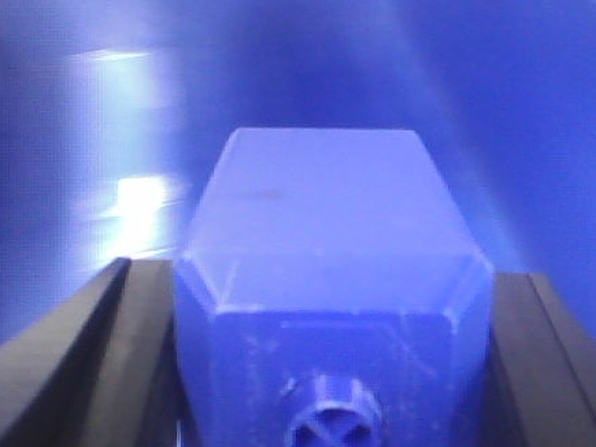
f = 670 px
> Would the spot at pixel 430,167 be more than 7 cm from the camera in this shot? Return a boolean.
true
> which is nearer, the spot at pixel 302,180 or the spot at pixel 318,290
spot at pixel 318,290
> depth from camera for the spot at pixel 469,71
In cm, please. A rough figure will do. Leave out the unit.
42
> Is distance camera to the spot at pixel 108,18 smaller than 90 cm? Return a boolean.
true
> Does the spot at pixel 558,436 lie farther from the camera than the spot at pixel 289,210? Return a boolean.
false
> What distance is there between the spot at pixel 558,436 and the spot at pixel 318,290, in cm? A rough figure will do. Leave out the unit.
3
> Could you tell me how far apart the spot at pixel 469,71 and the spot at pixel 430,167 really are, in cm? A rough figure will do. Leave out the unit.
31
> How far from the spot at pixel 289,210 is the spot at pixel 108,18, in cm? A rough figure will do. Leave out the unit.
42
